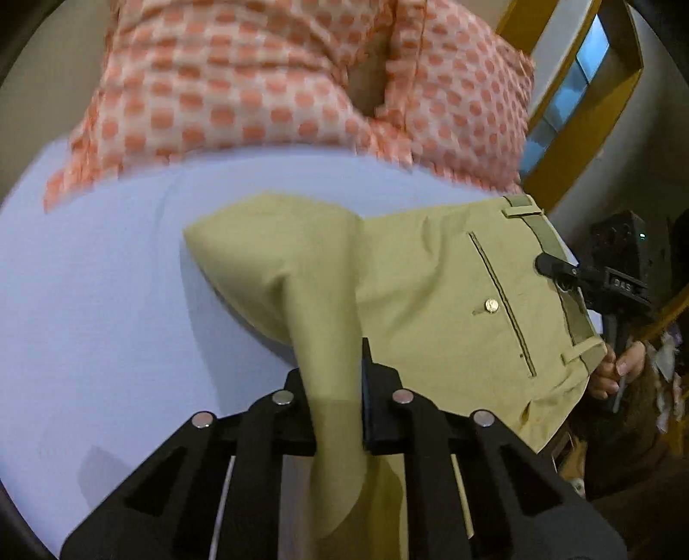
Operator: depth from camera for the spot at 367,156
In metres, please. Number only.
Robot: 0.361
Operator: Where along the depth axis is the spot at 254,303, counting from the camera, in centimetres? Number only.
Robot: 13.6
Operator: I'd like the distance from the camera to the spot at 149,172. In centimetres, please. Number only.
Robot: 21.1
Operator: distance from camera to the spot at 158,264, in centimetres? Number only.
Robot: 16.1
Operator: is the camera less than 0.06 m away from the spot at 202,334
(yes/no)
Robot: No
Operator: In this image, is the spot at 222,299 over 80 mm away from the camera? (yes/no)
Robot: Yes
